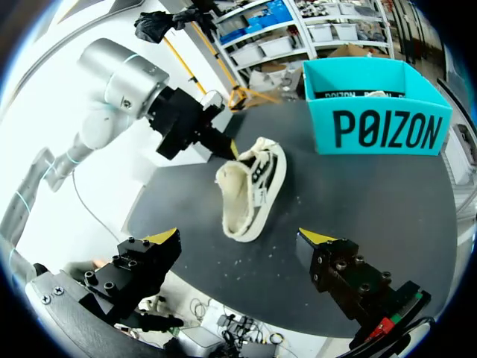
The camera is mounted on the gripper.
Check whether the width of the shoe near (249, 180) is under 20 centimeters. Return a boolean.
True
